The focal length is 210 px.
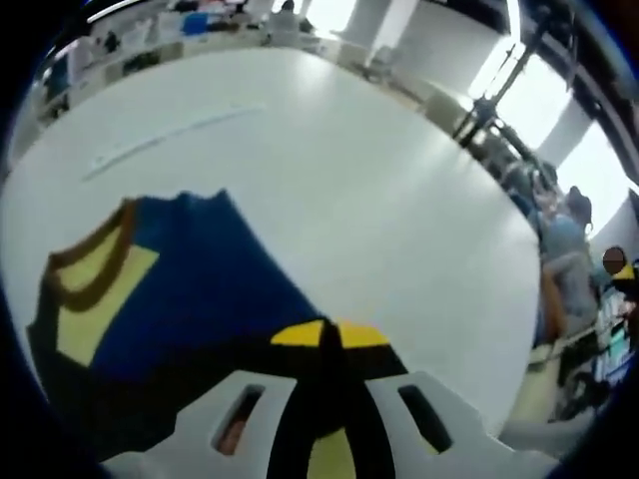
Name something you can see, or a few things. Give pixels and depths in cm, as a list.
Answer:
- thin pale strip (170, 137): 20.0 cm

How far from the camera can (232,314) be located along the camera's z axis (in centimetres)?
12.4

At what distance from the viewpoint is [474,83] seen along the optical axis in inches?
101.40

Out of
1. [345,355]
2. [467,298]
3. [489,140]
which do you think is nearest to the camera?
[345,355]

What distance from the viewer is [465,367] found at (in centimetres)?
14.6

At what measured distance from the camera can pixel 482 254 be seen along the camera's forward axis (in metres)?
0.239

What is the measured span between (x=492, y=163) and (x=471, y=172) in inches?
67.69

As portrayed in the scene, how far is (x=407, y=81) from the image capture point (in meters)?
3.400

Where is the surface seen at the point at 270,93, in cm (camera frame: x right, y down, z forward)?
(-10.6, -26.0, 31.9)

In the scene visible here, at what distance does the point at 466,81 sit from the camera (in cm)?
265.8

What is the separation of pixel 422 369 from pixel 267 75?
58.6 centimetres

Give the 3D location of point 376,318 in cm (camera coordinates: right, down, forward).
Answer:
(3.9, 6.6, 15.6)

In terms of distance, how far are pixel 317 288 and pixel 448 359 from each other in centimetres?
14.2

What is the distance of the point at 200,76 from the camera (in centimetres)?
32.5

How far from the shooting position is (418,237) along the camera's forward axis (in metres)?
0.218

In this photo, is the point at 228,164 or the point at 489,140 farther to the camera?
the point at 489,140

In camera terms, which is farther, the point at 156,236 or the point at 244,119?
the point at 244,119

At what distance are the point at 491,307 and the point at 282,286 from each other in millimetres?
247
